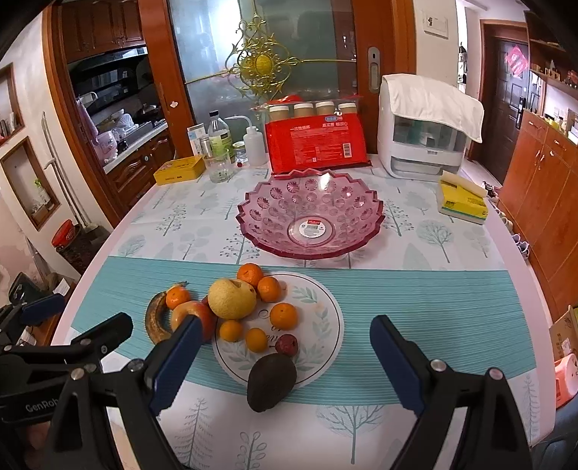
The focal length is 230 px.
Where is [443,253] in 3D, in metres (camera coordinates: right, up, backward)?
(0.311, -0.032, -0.389)

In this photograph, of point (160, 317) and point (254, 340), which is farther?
point (160, 317)

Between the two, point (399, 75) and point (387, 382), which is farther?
point (399, 75)

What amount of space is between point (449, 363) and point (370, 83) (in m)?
0.76

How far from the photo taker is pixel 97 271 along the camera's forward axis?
450 mm

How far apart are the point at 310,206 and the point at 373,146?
39.8 centimetres

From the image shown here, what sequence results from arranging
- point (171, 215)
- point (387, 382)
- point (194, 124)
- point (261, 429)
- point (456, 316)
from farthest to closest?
point (194, 124)
point (171, 215)
point (456, 316)
point (387, 382)
point (261, 429)

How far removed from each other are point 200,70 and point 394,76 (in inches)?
24.87

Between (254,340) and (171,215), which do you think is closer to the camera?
(254,340)

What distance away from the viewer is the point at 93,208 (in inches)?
43.87

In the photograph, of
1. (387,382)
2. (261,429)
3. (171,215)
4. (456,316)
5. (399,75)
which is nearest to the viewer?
(261,429)

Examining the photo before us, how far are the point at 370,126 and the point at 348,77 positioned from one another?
18.3 centimetres

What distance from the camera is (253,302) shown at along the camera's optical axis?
31.9 centimetres

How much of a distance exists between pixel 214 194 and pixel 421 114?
0.59 m

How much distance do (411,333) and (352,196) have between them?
301 mm

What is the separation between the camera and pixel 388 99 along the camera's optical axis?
459 mm

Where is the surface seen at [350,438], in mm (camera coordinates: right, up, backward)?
(79, -249, -193)

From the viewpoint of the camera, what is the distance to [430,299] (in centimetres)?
32.4

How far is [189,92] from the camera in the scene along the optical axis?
67.6cm

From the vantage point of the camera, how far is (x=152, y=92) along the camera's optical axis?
1.70m

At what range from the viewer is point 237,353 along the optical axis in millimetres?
298

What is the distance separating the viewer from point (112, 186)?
112.7cm

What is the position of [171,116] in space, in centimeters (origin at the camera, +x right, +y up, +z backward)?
(-45.6, 47.5, -73.1)
